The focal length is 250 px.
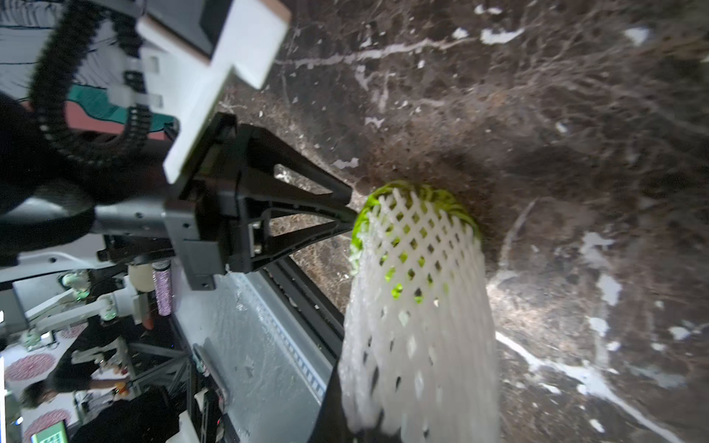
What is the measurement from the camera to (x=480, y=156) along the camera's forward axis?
0.158 metres

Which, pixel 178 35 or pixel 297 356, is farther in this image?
pixel 297 356

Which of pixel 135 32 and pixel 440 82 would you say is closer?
pixel 135 32

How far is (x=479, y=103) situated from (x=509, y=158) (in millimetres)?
37

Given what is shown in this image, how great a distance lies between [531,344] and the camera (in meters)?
0.157

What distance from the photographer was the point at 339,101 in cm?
22.5

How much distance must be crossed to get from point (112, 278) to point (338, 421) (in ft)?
4.466

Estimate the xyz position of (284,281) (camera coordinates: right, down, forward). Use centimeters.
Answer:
(-8.8, 6.8, 33.2)

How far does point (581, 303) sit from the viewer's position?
0.138 m

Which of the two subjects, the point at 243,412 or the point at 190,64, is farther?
the point at 243,412

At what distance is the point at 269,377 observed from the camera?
15.70 inches

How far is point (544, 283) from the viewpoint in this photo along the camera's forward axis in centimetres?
14.7

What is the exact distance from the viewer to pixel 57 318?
91.8 cm

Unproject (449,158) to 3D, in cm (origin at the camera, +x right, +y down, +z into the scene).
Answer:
(6.8, -4.4, 17.1)

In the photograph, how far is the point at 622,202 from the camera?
121mm

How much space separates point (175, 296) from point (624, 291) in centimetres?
89.9

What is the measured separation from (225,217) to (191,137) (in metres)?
0.040

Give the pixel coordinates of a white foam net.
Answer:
[421,325]
